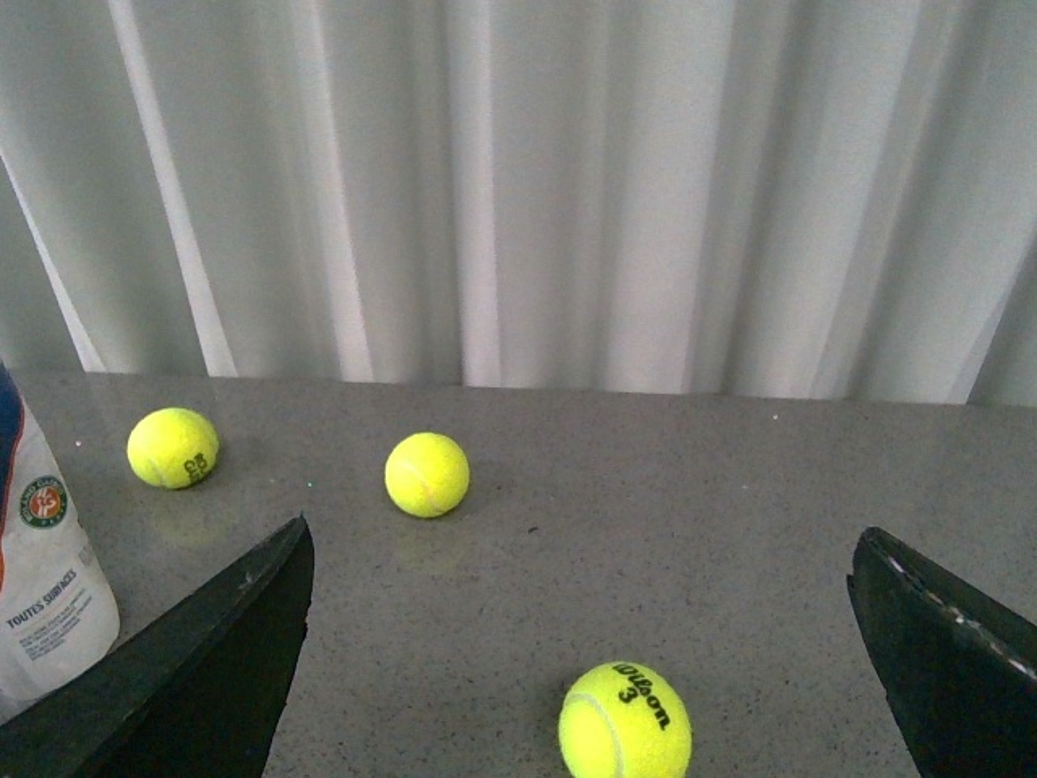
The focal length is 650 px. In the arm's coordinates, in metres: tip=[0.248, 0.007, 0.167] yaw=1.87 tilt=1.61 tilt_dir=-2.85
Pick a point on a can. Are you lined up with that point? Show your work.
Can: pixel (41, 568)
Spot straight below the gripper: below the picture
Error right in the picture: about -0.274 m
Error up in the picture: about 0.187 m
Picture right, in the arm's axes = (cos(yaw), sin(yaw)) = (cos(1.87), sin(1.87)) = (-0.295, 0.956)
Picture up, in the arm's axes = (-sin(yaw), cos(yaw)) = (-0.956, -0.295)
Move = error right * picture right + error up * picture up = -0.274 * (-0.295, 0.956) + 0.187 * (-0.956, -0.295) = (-0.098, -0.317) m
Target = tip + move = (0.248, 0.007) + (-0.098, -0.317) = (0.150, -0.310) m
Distance to move = sqrt((-0.098)^2 + (-0.317)^2) = 0.332 m
Lined up (within 0.02 m)? 0.332 >= 0.02, so no
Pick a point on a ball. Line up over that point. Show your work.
Ball: pixel (624, 720)
Spot straight below the gripper: below the picture
Error right in the picture: about 0.036 m
Error up in the picture: about 0.120 m
Picture right, in the arm's axes = (cos(yaw), sin(yaw)) = (cos(1.87), sin(1.87)) = (-0.295, 0.956)
Picture up, in the arm's axes = (-sin(yaw), cos(yaw)) = (-0.956, -0.295)
Move = error right * picture right + error up * picture up = 0.036 * (-0.295, 0.956) + 0.120 * (-0.956, -0.295) = (-0.125, -0.001) m
Target = tip + move = (0.248, 0.007) + (-0.125, -0.001) = (0.123, 0.006) m
Distance to move = sqrt((-0.125)^2 + (-0.001)^2) = 0.125 m
Lined up to begin with (within 0.02 m)? 0.125 >= 0.02, so no
